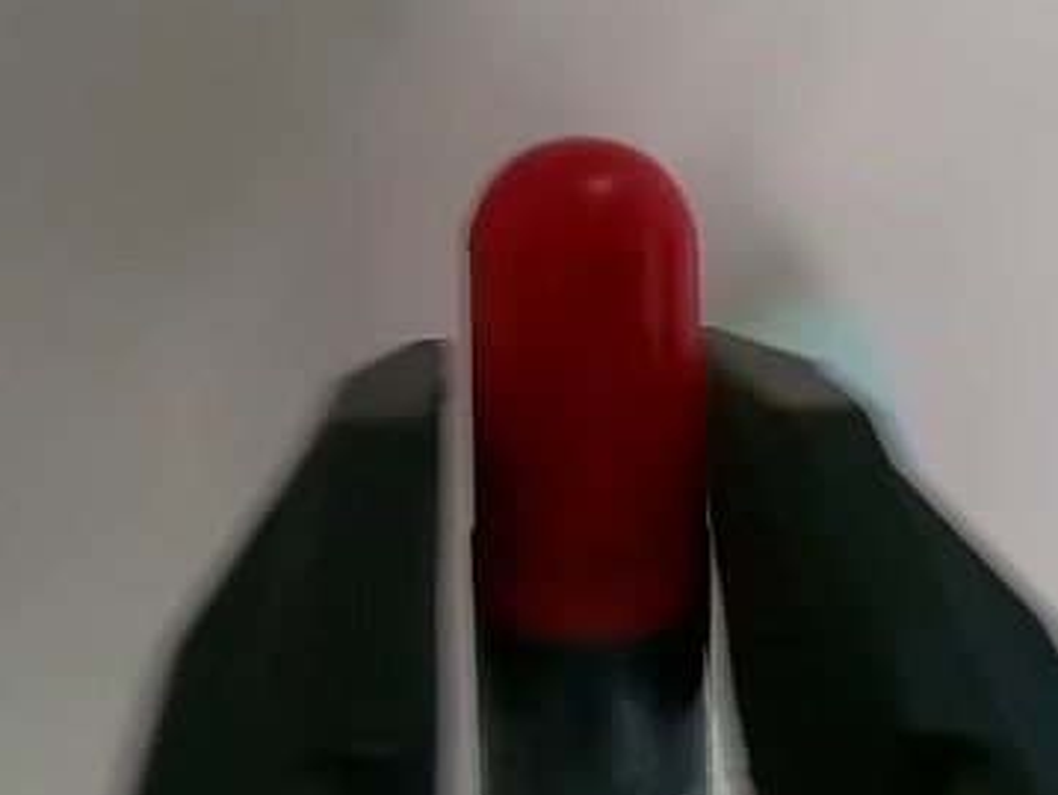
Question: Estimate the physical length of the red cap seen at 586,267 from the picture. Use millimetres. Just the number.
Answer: 37

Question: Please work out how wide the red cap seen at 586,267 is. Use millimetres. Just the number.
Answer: 17

